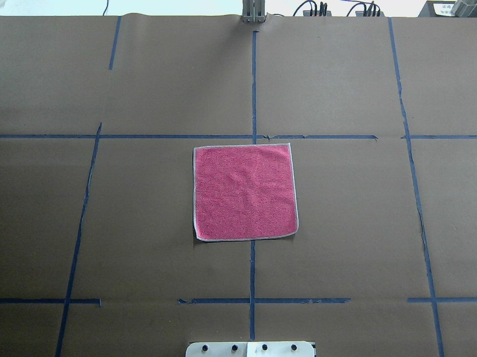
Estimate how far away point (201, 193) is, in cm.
84.1
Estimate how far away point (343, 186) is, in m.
0.851
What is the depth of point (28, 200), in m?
0.828
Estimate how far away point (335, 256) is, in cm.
79.2
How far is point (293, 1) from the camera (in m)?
1.202
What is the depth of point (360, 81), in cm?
96.3
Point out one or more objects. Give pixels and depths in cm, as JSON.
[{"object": "grey metal post", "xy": [254, 11], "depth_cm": 99.1}]
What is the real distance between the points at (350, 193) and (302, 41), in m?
0.477
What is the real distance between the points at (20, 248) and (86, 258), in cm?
15.4
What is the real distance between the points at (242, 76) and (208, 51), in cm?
12.4
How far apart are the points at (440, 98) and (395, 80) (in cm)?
12.9
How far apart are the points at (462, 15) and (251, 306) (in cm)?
104.0
